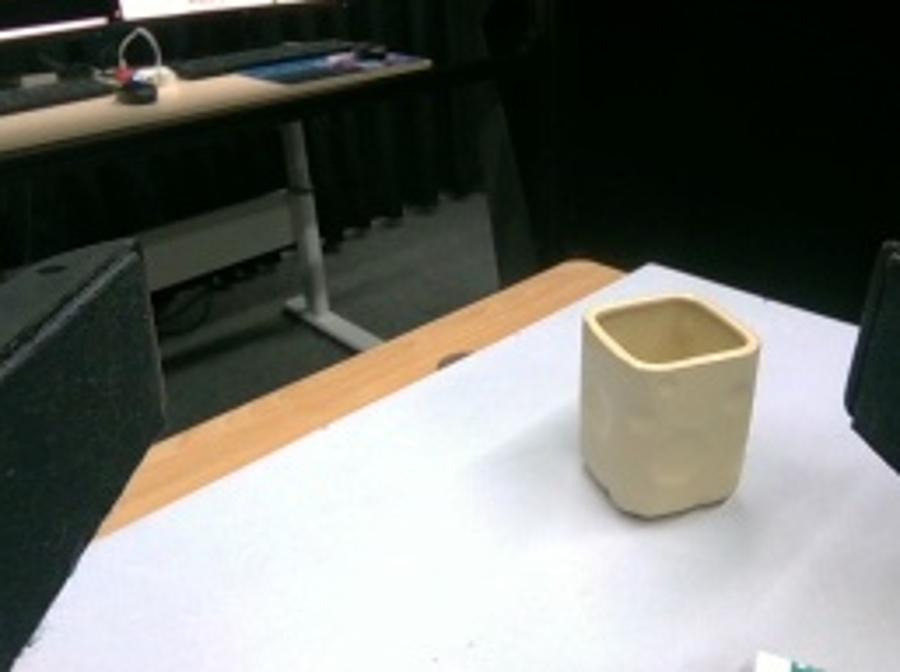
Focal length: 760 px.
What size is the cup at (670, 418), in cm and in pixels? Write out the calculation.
True size ≈ 13.3 cm
Edges: (670, 295), (670, 516)
Size in pixels = 516 − 295 = 221 px
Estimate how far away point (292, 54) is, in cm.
177.8
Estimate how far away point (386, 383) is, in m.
0.640
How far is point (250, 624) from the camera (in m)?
0.398
